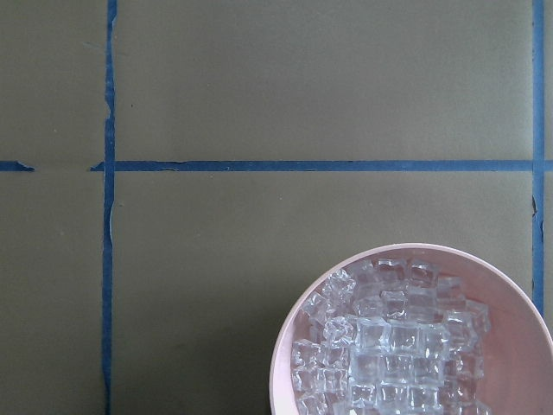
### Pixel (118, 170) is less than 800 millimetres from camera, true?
yes

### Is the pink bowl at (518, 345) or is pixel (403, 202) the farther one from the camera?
pixel (403, 202)

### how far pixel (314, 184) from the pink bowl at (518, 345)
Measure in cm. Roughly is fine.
21 centimetres

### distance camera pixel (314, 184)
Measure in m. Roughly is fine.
0.38 metres

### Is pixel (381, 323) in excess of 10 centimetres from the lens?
yes

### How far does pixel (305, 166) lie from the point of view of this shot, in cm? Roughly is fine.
38 centimetres

